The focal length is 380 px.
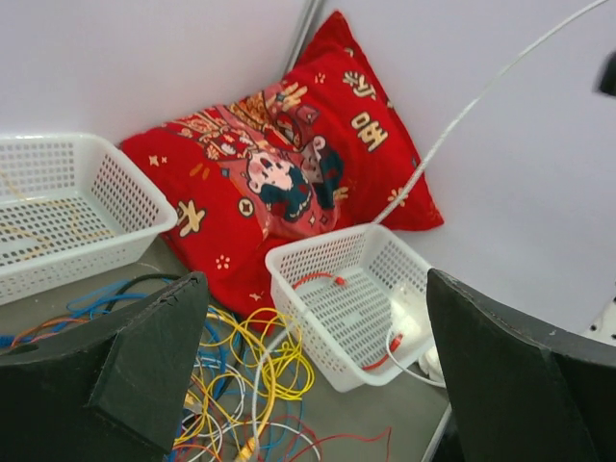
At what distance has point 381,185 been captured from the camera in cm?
77.6

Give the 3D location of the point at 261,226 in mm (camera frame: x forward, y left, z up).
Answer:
(678, 93, 9)

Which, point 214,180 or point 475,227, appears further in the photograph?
point 475,227

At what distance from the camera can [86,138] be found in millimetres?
636

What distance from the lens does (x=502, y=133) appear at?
0.72 meters

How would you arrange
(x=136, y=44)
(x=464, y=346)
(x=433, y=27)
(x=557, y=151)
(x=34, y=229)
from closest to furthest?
(x=464, y=346)
(x=34, y=229)
(x=136, y=44)
(x=557, y=151)
(x=433, y=27)

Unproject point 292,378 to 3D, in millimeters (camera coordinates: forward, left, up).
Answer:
(559, 31, -219)

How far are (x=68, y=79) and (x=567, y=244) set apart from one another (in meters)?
0.90

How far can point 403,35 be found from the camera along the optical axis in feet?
2.54

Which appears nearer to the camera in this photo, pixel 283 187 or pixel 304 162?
pixel 283 187

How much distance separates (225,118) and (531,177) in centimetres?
60.8

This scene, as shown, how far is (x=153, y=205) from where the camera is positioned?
591 millimetres

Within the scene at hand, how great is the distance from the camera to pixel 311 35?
87.6 centimetres

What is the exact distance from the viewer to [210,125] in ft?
2.38

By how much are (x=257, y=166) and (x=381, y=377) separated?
41.4 centimetres

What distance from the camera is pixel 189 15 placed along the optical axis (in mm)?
651

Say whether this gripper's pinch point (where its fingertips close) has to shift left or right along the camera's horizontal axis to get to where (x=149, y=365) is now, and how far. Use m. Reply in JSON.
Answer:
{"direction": "left", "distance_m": 0.044}

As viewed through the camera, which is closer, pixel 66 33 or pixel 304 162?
pixel 66 33

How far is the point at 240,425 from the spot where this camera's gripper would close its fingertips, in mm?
408

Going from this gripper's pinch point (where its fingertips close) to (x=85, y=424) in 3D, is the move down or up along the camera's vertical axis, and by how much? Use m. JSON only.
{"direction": "down", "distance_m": 0.018}

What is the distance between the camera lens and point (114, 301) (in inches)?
21.03

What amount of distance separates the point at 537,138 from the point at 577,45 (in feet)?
0.51

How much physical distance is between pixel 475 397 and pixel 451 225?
76.3 centimetres

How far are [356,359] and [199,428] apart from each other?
0.943 ft

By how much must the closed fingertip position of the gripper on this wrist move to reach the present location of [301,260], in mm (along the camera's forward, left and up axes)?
(525, 21, -32)

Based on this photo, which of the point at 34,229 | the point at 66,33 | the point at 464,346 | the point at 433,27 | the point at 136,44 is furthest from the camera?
the point at 433,27

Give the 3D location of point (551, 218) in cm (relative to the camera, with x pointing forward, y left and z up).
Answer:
(70.3, -44.9, 2.6)
